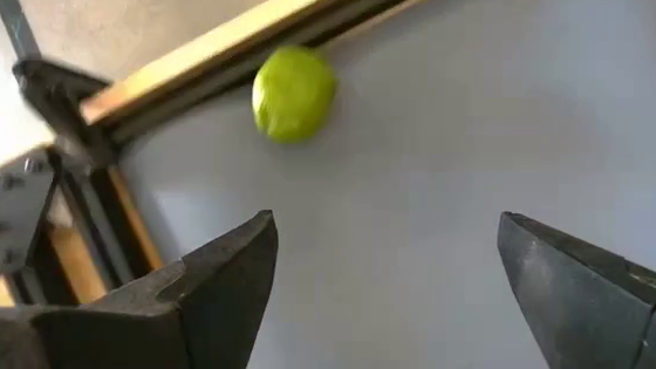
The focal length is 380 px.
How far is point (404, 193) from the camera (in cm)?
23.1
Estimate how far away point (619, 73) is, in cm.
22.5
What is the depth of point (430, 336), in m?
0.228
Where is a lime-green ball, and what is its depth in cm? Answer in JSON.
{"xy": [294, 91], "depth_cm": 19.8}
